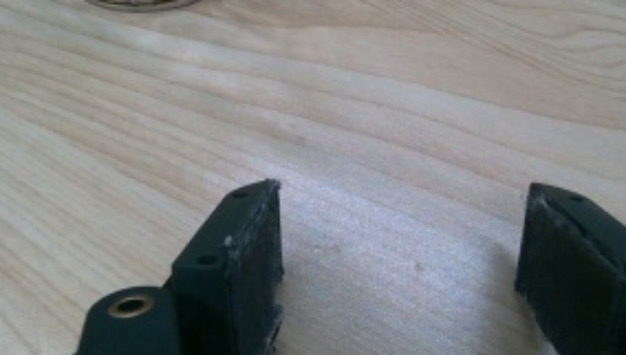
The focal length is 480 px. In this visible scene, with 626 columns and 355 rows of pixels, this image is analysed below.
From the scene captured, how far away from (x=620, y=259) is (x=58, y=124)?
13.6 centimetres

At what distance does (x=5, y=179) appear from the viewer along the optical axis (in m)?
0.129

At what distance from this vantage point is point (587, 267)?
0.067 m

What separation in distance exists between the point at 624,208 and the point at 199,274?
10.1 cm

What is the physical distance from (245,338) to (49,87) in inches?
4.33

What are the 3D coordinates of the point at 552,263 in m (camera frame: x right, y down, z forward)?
(0.041, 0.015, 0.077)

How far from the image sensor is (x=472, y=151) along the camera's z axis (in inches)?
4.77

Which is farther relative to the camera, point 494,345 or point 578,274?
point 494,345

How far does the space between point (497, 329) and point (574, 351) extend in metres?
0.027

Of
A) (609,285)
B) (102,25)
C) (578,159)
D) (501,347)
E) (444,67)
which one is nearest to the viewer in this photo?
(609,285)

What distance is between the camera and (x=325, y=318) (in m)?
0.101

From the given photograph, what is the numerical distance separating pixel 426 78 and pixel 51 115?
104 mm

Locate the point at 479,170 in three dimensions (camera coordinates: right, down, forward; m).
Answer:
(0.042, -0.002, 0.118)

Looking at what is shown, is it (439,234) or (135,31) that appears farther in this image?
(135,31)

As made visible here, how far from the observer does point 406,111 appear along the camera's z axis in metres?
0.130

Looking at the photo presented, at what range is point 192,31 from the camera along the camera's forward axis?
15.4cm

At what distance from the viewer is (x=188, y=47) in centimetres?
15.0

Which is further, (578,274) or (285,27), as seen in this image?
(285,27)

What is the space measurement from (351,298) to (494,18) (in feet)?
0.330

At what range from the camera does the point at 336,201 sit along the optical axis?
4.59 inches

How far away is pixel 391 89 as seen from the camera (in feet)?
0.443

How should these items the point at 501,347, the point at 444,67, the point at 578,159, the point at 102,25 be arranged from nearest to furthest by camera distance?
the point at 501,347 < the point at 578,159 < the point at 444,67 < the point at 102,25

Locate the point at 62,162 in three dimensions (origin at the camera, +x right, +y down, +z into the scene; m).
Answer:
(-0.064, -0.004, 0.131)
